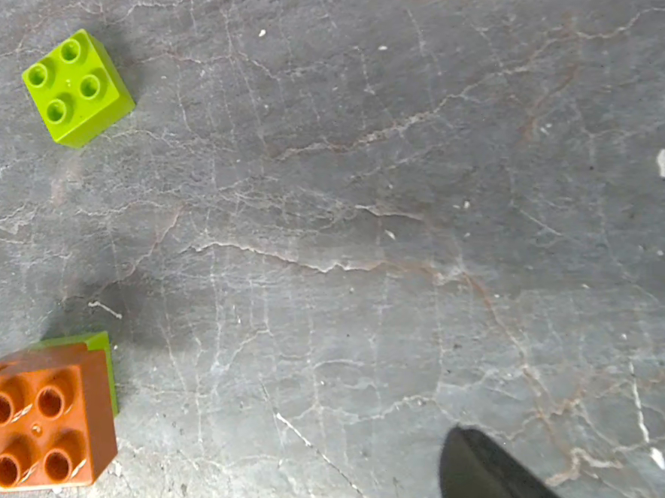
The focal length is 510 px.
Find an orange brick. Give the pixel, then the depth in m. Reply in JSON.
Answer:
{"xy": [45, 423], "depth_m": 0.140}

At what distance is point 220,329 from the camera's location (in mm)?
199

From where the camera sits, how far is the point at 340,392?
0.202 m

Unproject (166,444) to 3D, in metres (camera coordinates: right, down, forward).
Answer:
(-0.066, 0.071, 0.200)

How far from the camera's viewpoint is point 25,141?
0.630 feet

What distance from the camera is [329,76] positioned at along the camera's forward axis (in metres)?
0.196

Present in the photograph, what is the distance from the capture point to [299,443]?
0.202 m

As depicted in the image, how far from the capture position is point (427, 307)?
0.660 ft

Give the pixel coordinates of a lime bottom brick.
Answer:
(104, 345)

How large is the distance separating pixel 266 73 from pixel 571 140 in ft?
0.362

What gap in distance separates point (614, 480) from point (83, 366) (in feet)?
0.578

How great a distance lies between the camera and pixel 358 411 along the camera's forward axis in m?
0.202

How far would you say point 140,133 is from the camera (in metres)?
0.194

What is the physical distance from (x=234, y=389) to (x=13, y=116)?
144 millimetres

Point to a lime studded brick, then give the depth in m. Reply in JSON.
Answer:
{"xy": [78, 89], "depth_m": 0.173}

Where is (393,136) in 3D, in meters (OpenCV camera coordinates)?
(0.021, -0.040, 0.198)

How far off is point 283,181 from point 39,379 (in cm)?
10.7

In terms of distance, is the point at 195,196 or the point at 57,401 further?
the point at 195,196

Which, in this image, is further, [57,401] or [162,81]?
[162,81]
